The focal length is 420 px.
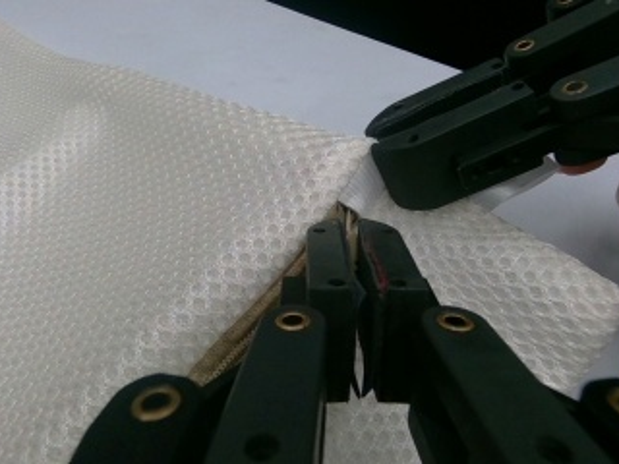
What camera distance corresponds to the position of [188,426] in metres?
0.054

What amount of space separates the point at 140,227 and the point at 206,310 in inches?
3.11

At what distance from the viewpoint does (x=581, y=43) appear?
4.64 inches

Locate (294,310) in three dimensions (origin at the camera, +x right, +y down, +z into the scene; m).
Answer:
(-0.003, 0.014, 0.073)

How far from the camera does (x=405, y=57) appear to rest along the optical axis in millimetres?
316

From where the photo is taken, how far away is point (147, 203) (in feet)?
0.554

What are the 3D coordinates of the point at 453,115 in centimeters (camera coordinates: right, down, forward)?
(3.9, -3.2, 11.4)

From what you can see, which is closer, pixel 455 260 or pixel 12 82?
pixel 455 260

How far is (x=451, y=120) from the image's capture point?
11.3 centimetres

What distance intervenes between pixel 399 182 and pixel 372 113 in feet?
0.497

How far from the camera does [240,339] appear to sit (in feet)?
0.346

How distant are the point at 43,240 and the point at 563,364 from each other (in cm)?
18.8

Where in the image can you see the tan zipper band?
(236, 339)

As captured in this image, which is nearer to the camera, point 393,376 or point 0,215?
point 393,376

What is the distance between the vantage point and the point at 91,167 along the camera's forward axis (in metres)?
0.190

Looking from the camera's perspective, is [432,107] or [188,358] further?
[432,107]

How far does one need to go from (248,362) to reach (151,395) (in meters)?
0.014

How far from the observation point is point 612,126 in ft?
0.322
